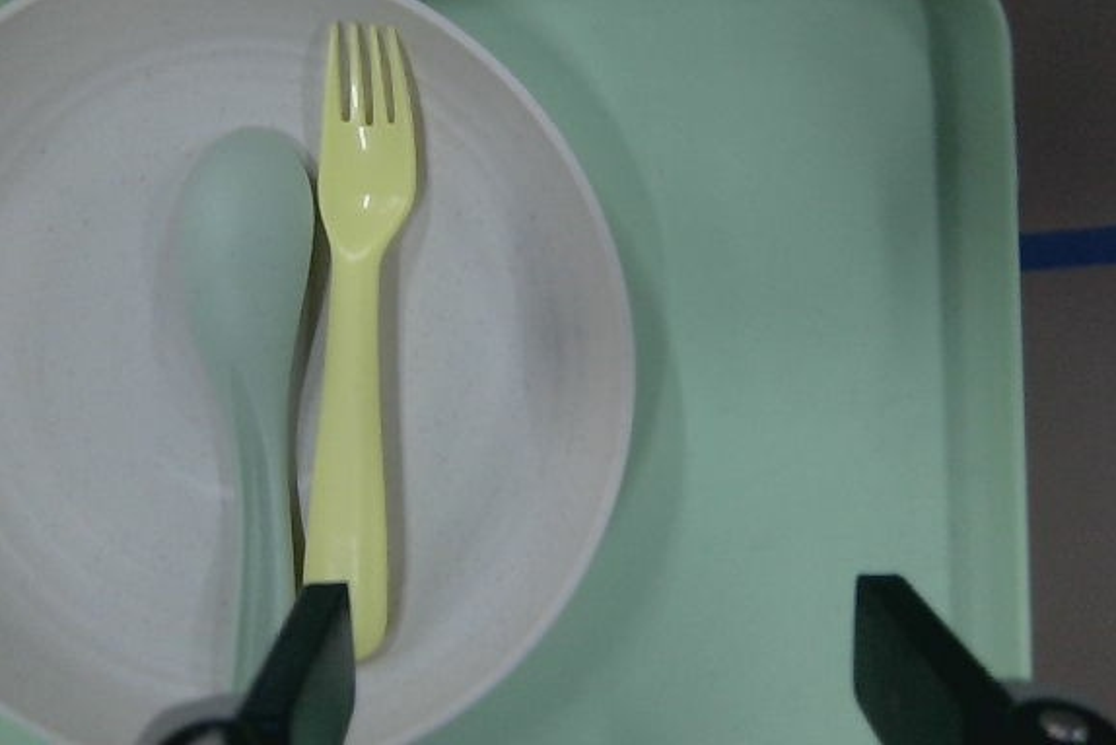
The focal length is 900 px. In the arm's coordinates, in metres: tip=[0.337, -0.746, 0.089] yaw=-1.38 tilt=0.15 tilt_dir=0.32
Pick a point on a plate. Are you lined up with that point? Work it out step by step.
Plate: pixel (70, 510)
Spot straight below the gripper: (587, 530)
Gap right in the picture ~ -0.139 m
Gap up in the picture ~ 0.002 m
Picture right, in the arm's axes = (cos(yaw), sin(yaw)) = (cos(-1.38), sin(-1.38)) = (0.190, -0.982)
Picture up, in the arm's axes = (-sin(yaw), cos(yaw)) = (0.982, 0.190)
Move = gap right * picture right + gap up * picture up = -0.139 * (0.190, -0.982) + 0.002 * (0.982, 0.190) = (-0.024, 0.137) m
Goal = tip + move = (0.337, -0.746) + (-0.024, 0.137) = (0.313, -0.609) m
Distance to move = sqrt((-0.024)**2 + 0.137**2) = 0.139 m
Lined up (within 0.02 m)? 0.139 >= 0.02, so no
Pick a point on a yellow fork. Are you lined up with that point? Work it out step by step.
Yellow fork: pixel (368, 162)
Spot straight below the gripper: (587, 530)
Gap right in the picture ~ -0.054 m
Gap up in the picture ~ 0.093 m
Picture right, in the arm's axes = (cos(yaw), sin(yaw)) = (cos(-1.38), sin(-1.38)) = (0.190, -0.982)
Picture up, in the arm's axes = (-sin(yaw), cos(yaw)) = (0.982, 0.190)
Move = gap right * picture right + gap up * picture up = -0.054 * (0.190, -0.982) + 0.093 * (0.982, 0.190) = (0.081, 0.071) m
Goal = tip + move = (0.337, -0.746) + (0.081, 0.071) = (0.418, -0.675) m
Distance to move = sqrt(0.081**2 + 0.071**2) = 0.108 m
Lined up (within 0.02 m)? 0.108 >= 0.02, so no
